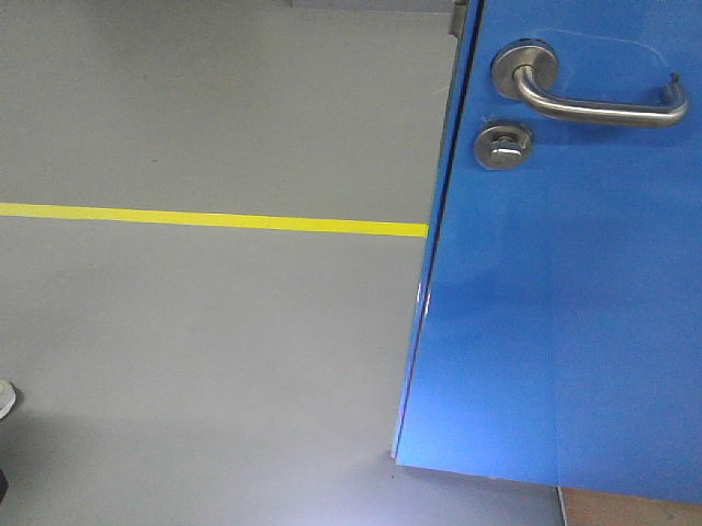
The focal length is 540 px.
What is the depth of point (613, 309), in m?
0.701
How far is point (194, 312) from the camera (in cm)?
155.0
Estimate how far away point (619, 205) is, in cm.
56.7
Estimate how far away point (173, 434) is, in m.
1.343
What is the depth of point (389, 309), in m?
1.538
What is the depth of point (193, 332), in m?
1.495
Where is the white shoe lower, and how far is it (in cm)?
(8, 395), 132.3 cm
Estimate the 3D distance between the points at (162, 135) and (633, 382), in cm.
180.6
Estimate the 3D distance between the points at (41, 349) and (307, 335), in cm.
72.8
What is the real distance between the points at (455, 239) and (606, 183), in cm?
17.0
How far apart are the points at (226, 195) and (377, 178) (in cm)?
52.3
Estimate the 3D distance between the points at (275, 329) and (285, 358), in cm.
10.1
